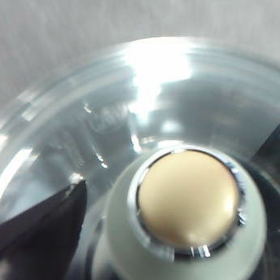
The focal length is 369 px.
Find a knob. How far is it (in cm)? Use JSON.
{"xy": [188, 201], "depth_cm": 14.1}
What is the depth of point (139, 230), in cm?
13.8
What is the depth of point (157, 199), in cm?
14.1
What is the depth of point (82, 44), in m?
0.423
